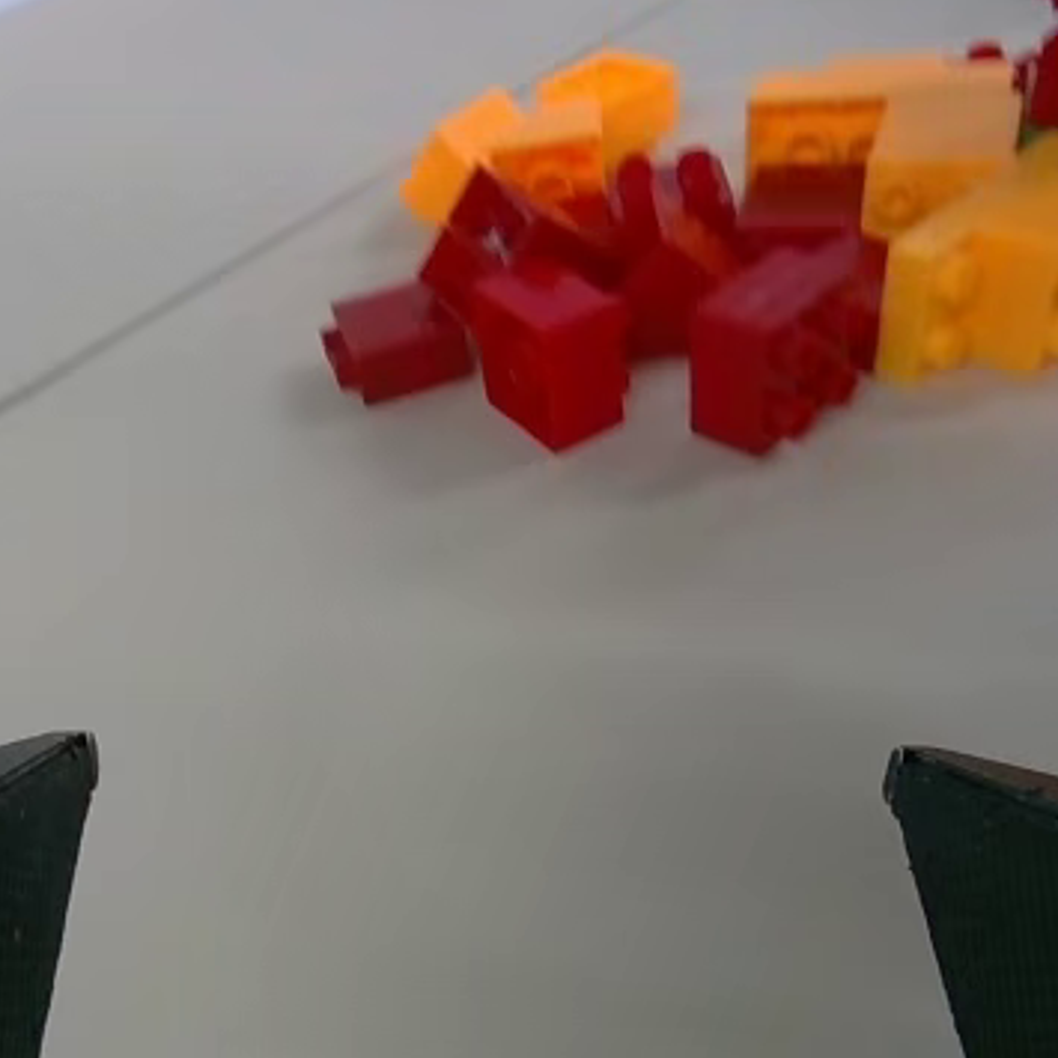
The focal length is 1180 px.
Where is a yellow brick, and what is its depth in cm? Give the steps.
Pixel: (627, 84)
Opposite edges: (580, 63), (666, 134)
Size in the image = sqrt((666 - 580)**2 + (134 - 63)**2) = 112 px
Actual size ~ 3.3 cm
Depth = focal length * actual size / size in the image = 1180 * 3.3 / 112 = 34.8 cm
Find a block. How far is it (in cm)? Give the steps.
Pixel: (421, 189)
Opposite edges: (412, 211), (504, 90)
Size in the image = sqrt((504 - 412)**2 + (211 - 90)**2) = 152 px
Actual size ~ 4.2 cm
Depth = focal length * actual size / size in the image = 1180 * 4.2 / 152 = 32.6 cm
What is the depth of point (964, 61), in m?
0.29
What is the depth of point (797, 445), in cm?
24.5
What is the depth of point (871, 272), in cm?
24.8
